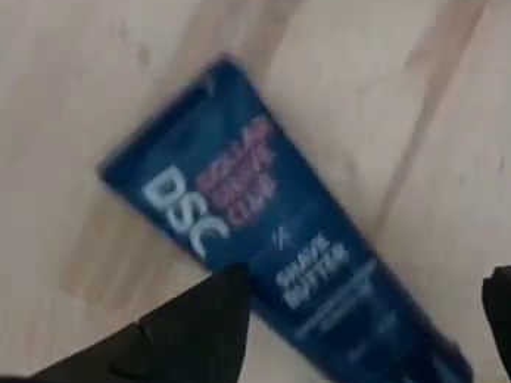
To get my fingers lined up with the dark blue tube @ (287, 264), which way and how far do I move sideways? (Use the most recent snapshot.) Left 0.7 inches
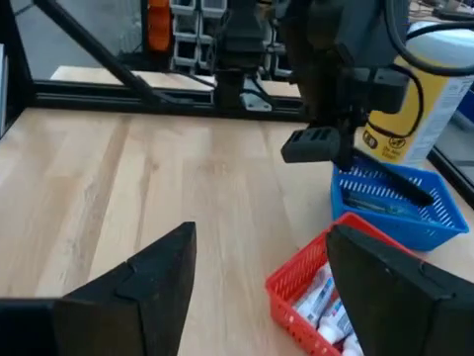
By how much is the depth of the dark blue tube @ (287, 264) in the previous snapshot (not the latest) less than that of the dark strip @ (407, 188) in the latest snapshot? 13.3 inches
